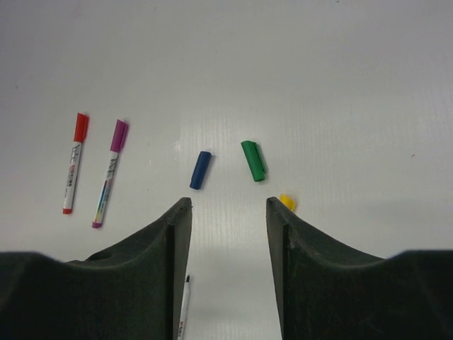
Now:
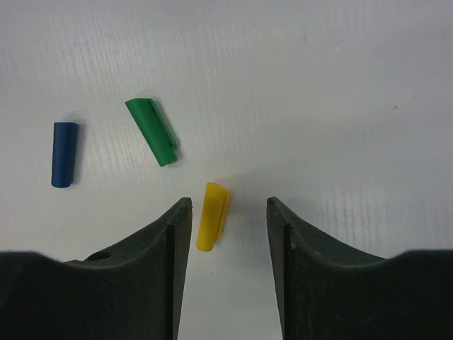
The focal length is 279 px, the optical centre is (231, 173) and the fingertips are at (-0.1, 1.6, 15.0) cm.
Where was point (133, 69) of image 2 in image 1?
[248, 126]
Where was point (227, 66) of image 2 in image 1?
[302, 127]
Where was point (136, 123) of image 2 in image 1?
[244, 155]
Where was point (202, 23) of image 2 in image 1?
[291, 104]
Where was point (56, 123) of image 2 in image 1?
[201, 152]
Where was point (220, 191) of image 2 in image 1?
[289, 200]
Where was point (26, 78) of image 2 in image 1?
[191, 129]
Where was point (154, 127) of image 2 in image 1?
[255, 158]
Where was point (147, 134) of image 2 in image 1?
[250, 161]
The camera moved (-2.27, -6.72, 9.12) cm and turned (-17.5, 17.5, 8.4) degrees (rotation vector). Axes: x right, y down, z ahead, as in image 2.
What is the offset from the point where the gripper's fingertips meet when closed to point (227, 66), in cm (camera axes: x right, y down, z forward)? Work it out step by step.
In image 1: (302, 127)
Lens distortion: small
Corrected for the turn = (302, 127) rotated by (17.5, -17.5, -8.4) degrees = (203, 29)
Shift in y = 29 - 66 = -37 px
Pixels from centre = 29 - 173 = -144 px
Depth = (focal length * move down - pixels from centre * move ahead) / shift = (279 * (-6.72) - (-144) * 9.12) / (-37) = (-1874.88 - (-1313.28)) / (-37) = -561.6 / (-37) = 15.2 cm
Right of the camera = (x - centre x) * depth / focal length = (227 - 231) * 15.2 / 279 = -0.2 cm
Down from the camera = (y - centre y) * depth / focal length = (66 - 173) * 15.2 / 279 = -5.8 cm
From the fingertips = (right, down, depth) - fingertips = (-0.2, -5.8, 15.2) - (-0.1, 1.6, 15.0) = (-0.1, -7.4, 0.2) cm
Between the fingers? no
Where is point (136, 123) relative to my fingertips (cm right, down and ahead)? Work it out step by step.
In image 1: (244, 155)
Lens distortion: small
Corrected for the turn = (244, 155) rotated by (17.5, -17.5, -8.4) degrees = (145, 67)
Shift in y = 67 - 123 = -56 px
Pixels from centre = 67 - 173 = -106 px
Depth = (focal length * move down - pixels from centre * move ahead) / shift = (279 * (-6.72) - (-106) * 9.12) / (-56) = (-1874.88 - (-966.72)) / (-56) = -908.16 / (-56) = 16.2 cm
Right of the camera = (x - centre x) * depth / focal length = (136 - 231) * 16.2 / 279 = -5.5 cm
Down from the camera = (y - centre y) * depth / focal length = (123 - 173) * 16.2 / 279 = -2.9 cm
From the fingertips = (right, down, depth) - fingertips = (-5.5, -2.9, 16.2) - (-0.1, 1.6, 15.0) = (-5.4, -4.5, 1.2) cm
Between the fingers? no
